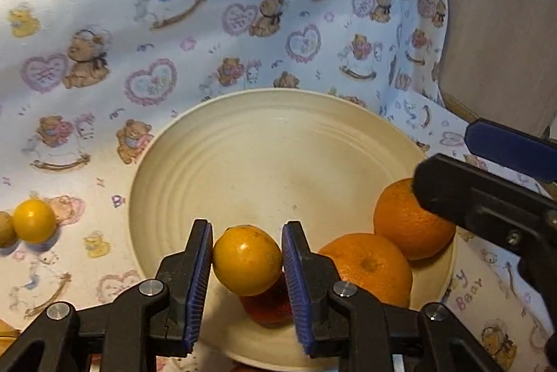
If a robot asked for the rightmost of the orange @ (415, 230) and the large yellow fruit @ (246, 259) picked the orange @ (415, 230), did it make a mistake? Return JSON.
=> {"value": "no"}
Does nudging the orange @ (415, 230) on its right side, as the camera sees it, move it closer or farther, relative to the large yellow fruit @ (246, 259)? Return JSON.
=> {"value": "closer"}
